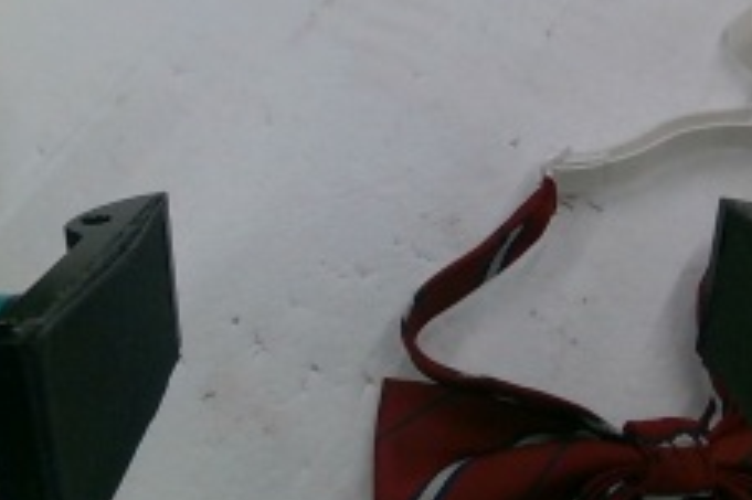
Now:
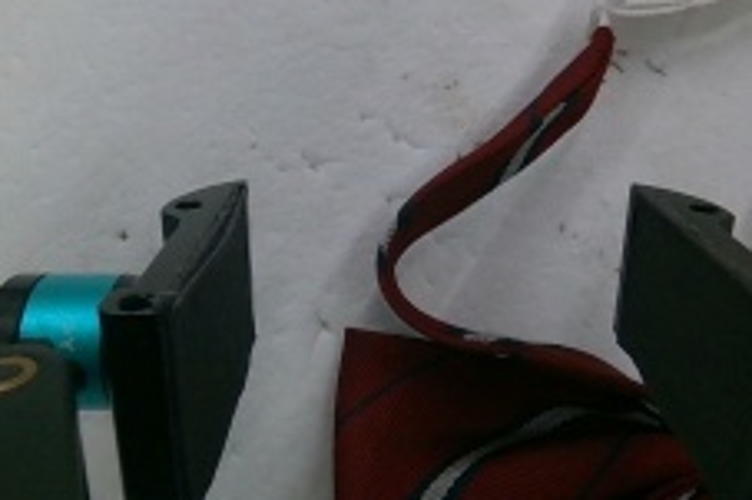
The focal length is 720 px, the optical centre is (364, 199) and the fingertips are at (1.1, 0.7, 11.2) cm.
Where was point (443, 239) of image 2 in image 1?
[451, 322]
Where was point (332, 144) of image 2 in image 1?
[375, 260]
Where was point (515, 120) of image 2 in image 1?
[491, 236]
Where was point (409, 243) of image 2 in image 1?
[425, 321]
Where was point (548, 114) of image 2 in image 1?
[512, 231]
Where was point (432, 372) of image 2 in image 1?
[441, 408]
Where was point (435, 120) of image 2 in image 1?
[445, 244]
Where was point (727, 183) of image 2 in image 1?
[650, 283]
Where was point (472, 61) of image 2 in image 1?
[468, 205]
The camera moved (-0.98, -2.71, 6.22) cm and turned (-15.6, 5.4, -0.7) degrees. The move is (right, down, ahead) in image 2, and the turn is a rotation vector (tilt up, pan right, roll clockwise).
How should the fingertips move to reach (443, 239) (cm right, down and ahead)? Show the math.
Same point in image 1: (451, 322)
Lens distortion: small
Corrected for the turn = (451, 322) rotated by (15.6, -5.4, 0.7) degrees = (382, 125)
Shift in y = 125 − 239 = -114 px
Pixels from centre = 125 − 199 = -74 px
Depth = (focal length × move down − pixels from centre × move ahead) ÷ shift = (720 × (-2.71) − (-74) × 6.22) ÷ (-114) = (-1951.2 − (-460.28)) ÷ (-114) = -1490.92 ÷ (-114) = 13.1 cm
Right of the camera = (x − centre x) × depth ÷ focal length = (443 − 364) × 13.1 ÷ 720 = 1.4 cm
Down from the camera = (y − centre y) × depth ÷ focal length = (239 − 199) × 13.1 ÷ 720 = 0.7 cm
Offset = (right, down, depth) − fingertips = (1.4, 0.7, 13.1) − (1.1, 0.7, 11.2) = (0.3, 0.0, 1.9) cm
Between the fingers? no
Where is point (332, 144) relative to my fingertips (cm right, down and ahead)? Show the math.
Same point in image 1: (375, 260)
Lens distortion: small
Corrected for the turn = (375, 260) rotated by (15.6, -5.4, 0.7) degrees = (307, 62)
Shift in y = 62 − 144 = -82 px
Pixels from centre = 62 − 199 = -137 px
Depth = (focal length × move down − pixels from centre × move ahead) ÷ shift = (720 × (-2.71) − (-137) × 6.22) ÷ (-82) = (-1951.2 − (-852.14)) ÷ (-82) = -1099.06 ÷ (-82) = 13.4 cm
Right of the camera = (x − centre x) × depth ÷ focal length = (332 − 364) × 13.4 ÷ 720 = -0.6 cm
Down from the camera = (y − centre y) × depth ÷ focal length = (144 − 199) × 13.4 ÷ 720 = -1.0 cm
Offset = (right, down, depth) − fingertips = (-0.6, -1.0, 13.4) − (1.1, 0.7, 11.2) = (-1.7, -1.7, 2.2) cm
Between the fingers? no
